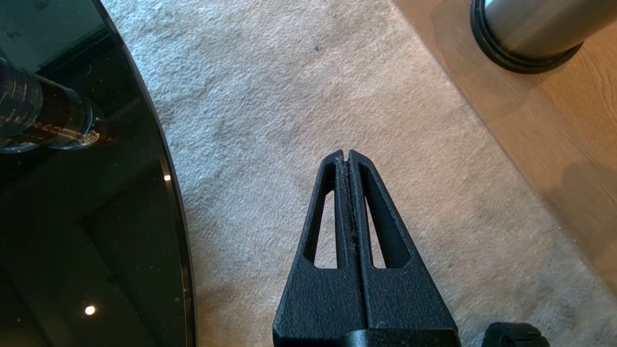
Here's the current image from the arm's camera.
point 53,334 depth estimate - 8.5 inches
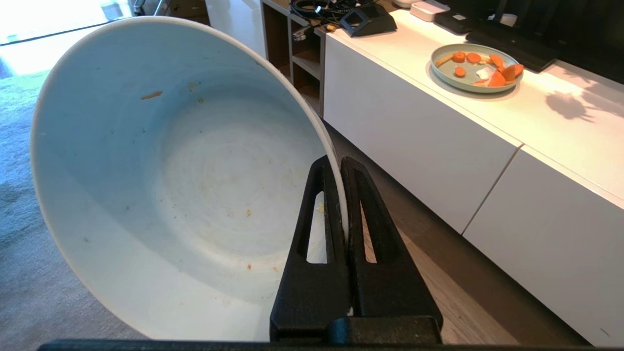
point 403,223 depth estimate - 36.9 inches
